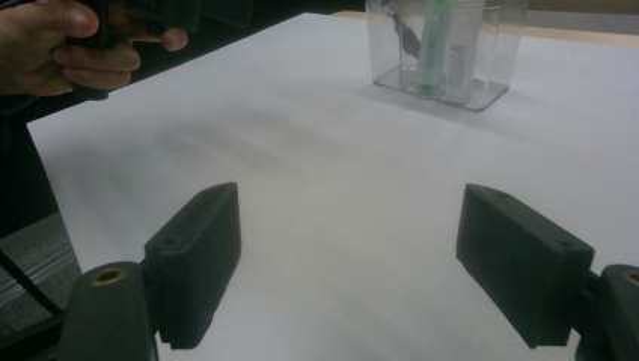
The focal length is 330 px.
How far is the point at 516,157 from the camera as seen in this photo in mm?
238

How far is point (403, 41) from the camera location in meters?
0.30

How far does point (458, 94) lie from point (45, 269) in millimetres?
1452

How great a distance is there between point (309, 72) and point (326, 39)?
0.391 ft

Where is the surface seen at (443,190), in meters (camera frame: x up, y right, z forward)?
(-0.007, 0.086, 0.225)

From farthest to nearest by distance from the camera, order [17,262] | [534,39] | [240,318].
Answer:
1. [17,262]
2. [534,39]
3. [240,318]

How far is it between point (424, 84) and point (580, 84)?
0.459 feet

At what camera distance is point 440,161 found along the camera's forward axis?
0.814 ft

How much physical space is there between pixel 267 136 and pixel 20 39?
18.7cm

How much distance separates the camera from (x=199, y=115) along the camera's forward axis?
14.78 inches

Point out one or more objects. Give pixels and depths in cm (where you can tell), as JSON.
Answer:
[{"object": "green marker", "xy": [433, 45], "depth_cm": 28.3}, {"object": "clear plastic organiser", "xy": [484, 94]}]

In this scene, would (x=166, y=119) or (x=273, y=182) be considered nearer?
(x=273, y=182)

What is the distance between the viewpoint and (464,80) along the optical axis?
28.1 centimetres

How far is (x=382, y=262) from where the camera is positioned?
18.9 cm

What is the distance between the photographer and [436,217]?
0.682 feet

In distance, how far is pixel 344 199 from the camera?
0.23 meters

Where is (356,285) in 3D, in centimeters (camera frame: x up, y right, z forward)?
(-5.8, 2.1, 18.1)

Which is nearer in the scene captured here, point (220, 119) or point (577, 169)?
point (577, 169)
